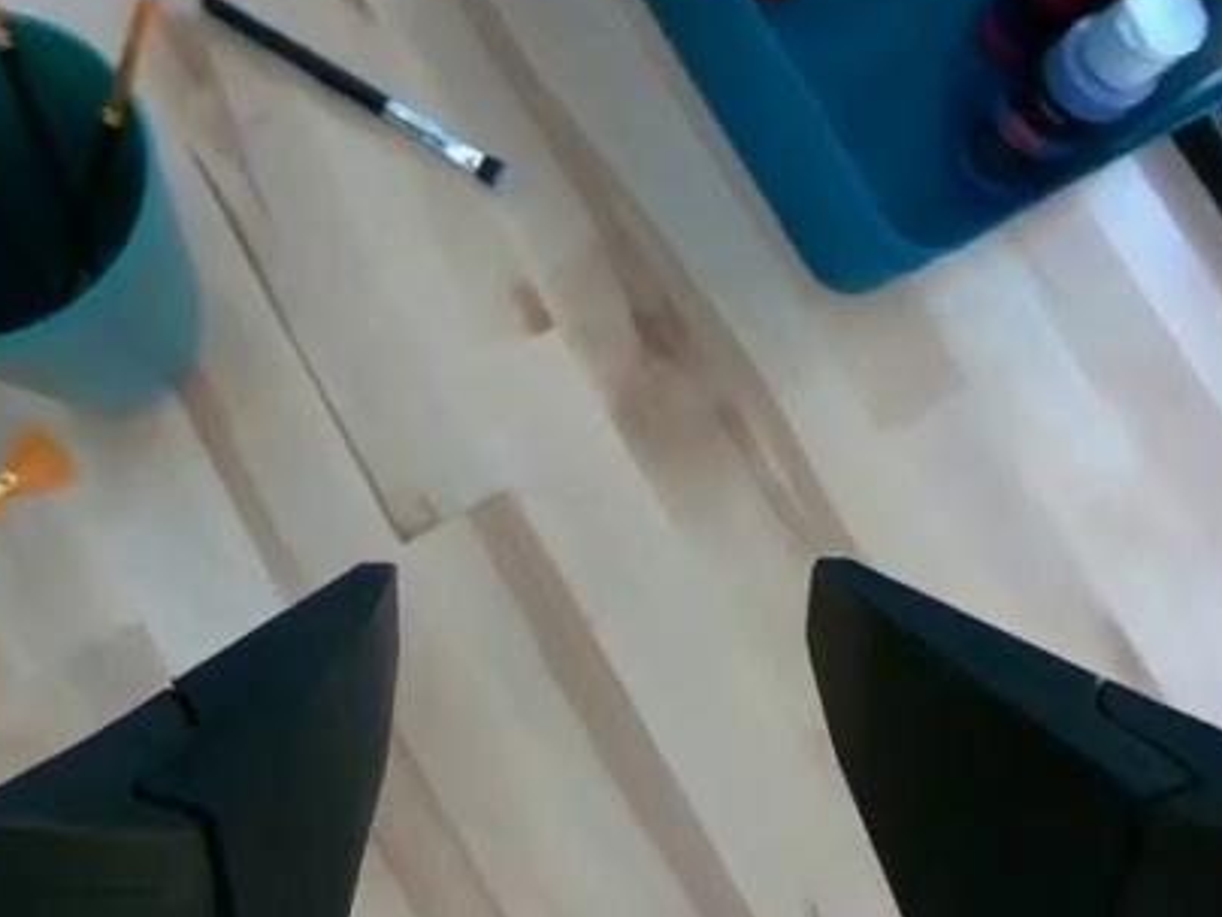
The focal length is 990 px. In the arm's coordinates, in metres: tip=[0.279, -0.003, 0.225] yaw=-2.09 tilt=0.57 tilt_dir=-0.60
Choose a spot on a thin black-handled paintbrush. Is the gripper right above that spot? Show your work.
Thin black-handled paintbrush: at (37, 470)
Going straight down, the gripper lands at: (529, 641)
Error right in the image ≈ -0.168 m
Error up in the image ≈ 0.056 m
Image right, in the arm's axes = (cos(yaw), sin(yaw)) = (cos(-2.09), sin(-2.09)) = (-0.496, -0.868)
Image up, in the arm's axes = (-sin(yaw), cos(yaw)) = (0.868, -0.496)
Move = error right * image right + error up * image up = -0.168 * (-0.496, -0.868) + 0.056 * (0.868, -0.496) = (0.132, 0.118) m
Target = tip + move = (0.279, -0.003) + (0.132, 0.118) = (0.411, 0.115) m
Distance to move = sqrt(0.132^2 + 0.118^2) = 0.177 m
Lined up (within 0.02 m)? 0.177 >= 0.02, so no
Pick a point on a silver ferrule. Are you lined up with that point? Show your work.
Silver ferrule: at (400, 116)
Going straight down, the gripper lands at: (529, 641)
Error right in the image ≈ -0.049 m
Error up in the image ≈ 0.191 m
Image right, in the arm's axes = (cos(yaw), sin(yaw)) = (cos(-2.09), sin(-2.09)) = (-0.496, -0.868)
Image up, in the arm's axes = (-sin(yaw), cos(yaw)) = (0.868, -0.496)
Move = error right * image right + error up * image up = -0.049 * (-0.496, -0.868) + 0.191 * (0.868, -0.496) = (0.190, -0.052) m
Target = tip + move = (0.279, -0.003) + (0.190, -0.052) = (0.469, -0.055) m
Distance to move = sqrt(0.190^2 + (-0.052)^2) = 0.197 m
Lined up (within 0.02 m)? 0.197 >= 0.02, so no
